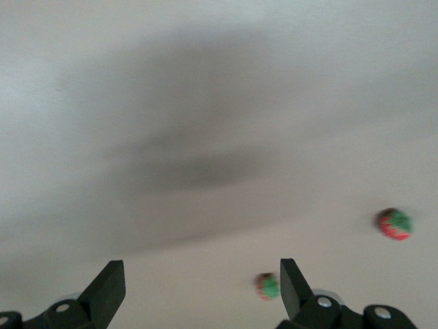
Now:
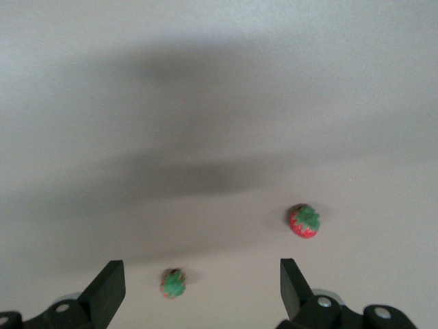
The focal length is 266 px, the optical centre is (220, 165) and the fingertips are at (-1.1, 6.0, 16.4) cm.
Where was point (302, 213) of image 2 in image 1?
[394, 217]
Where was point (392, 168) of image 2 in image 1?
out of view
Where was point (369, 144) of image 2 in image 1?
out of view
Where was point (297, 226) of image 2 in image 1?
[390, 229]
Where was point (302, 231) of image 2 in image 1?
[396, 234]
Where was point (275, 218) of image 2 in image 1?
[365, 223]
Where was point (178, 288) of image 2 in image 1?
[274, 291]
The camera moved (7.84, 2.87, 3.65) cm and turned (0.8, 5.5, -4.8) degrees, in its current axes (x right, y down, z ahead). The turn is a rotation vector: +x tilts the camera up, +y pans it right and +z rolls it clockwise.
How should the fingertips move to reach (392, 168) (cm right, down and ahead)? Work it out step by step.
Same point in image 1: out of view, so can't triangulate
Estimated depth ≈ 27.3 cm
Right of the camera ≈ 17.9 cm
Down from the camera ≈ 0.4 cm
Offset = (right, down, depth) - fingertips = (17.9, 0.4, 27.3) - (-1.1, 6.0, 16.4) = (19.0, -5.6, 10.9) cm
Would the fingertips close on that exact spot? no
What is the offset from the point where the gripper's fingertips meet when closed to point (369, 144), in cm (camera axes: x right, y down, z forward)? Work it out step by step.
Same point in image 1: out of view, so can't triangulate
Estimated depth ≈ 26.2 cm
Right of the camera ≈ 14.9 cm
Down from the camera ≈ -2.1 cm
Offset = (right, down, depth) - fingertips = (14.9, -2.1, 26.2) - (-1.1, 6.0, 16.4) = (16.0, -8.1, 9.8) cm
Would the fingertips close on that exact spot? no
